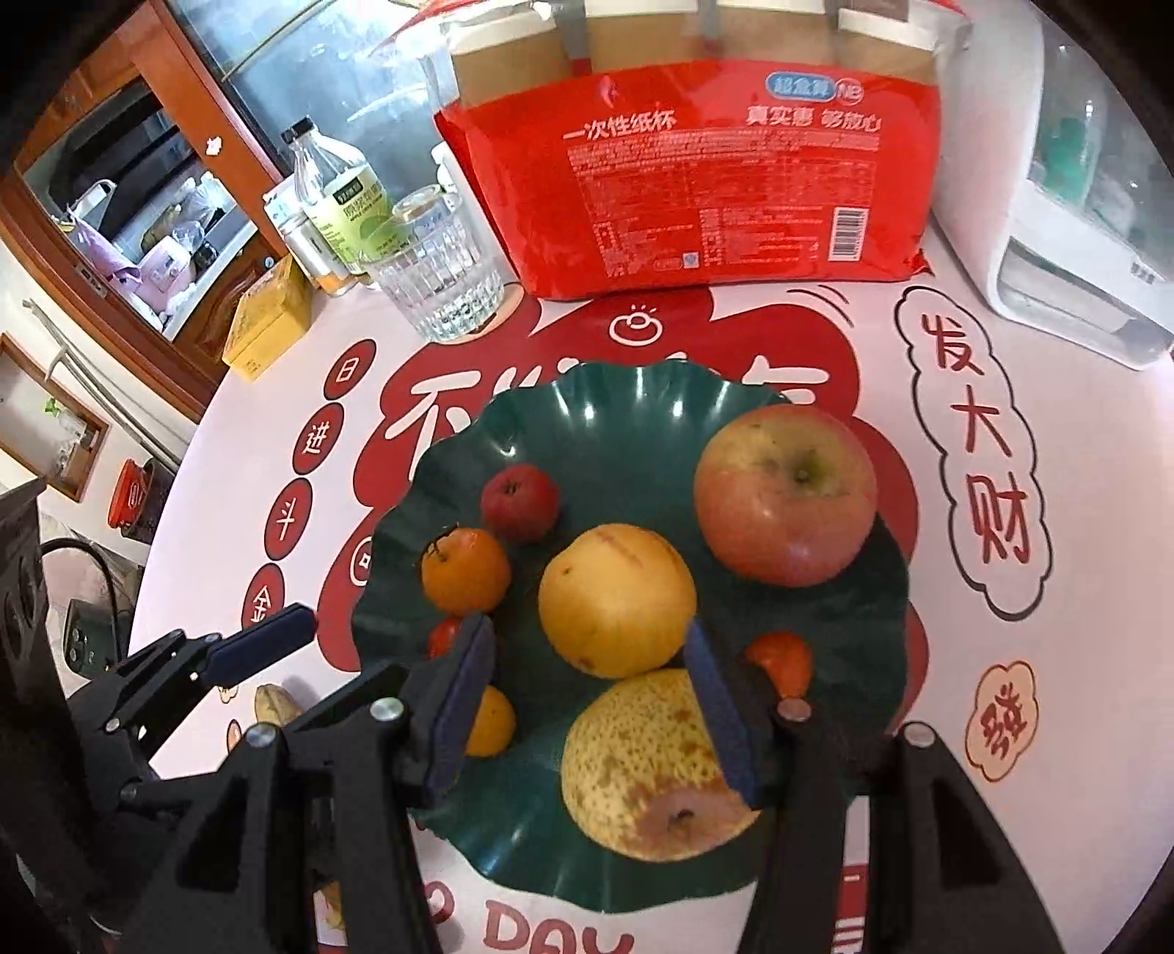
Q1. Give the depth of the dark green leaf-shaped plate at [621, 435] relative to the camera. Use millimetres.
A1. 211

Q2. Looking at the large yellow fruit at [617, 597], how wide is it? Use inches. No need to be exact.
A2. 2

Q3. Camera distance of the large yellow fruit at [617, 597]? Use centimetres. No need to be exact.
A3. 13

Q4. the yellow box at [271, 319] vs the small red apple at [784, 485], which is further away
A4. yellow box

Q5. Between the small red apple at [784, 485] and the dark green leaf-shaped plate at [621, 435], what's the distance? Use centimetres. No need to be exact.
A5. 10

